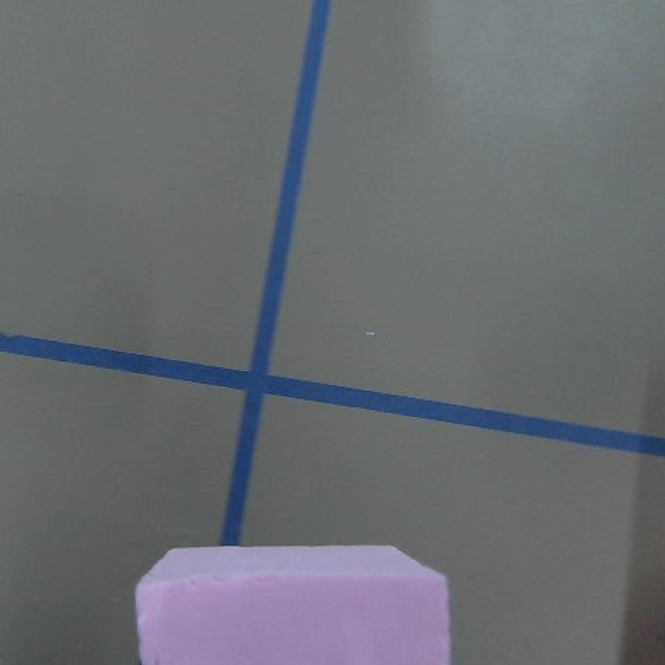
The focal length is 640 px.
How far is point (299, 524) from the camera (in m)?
0.338
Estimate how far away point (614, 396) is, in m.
0.351
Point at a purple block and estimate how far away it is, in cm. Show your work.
Pixel: (359, 603)
Edge pixels: (137, 605), (446, 605)
Apparent size = 446 - 137 = 309 px
Real size ≈ 6.0 cm
Distance from the camera = focal length * real size / apparent size = 640 * 6.0 / 309 = 12.4 cm
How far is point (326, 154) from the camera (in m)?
0.356
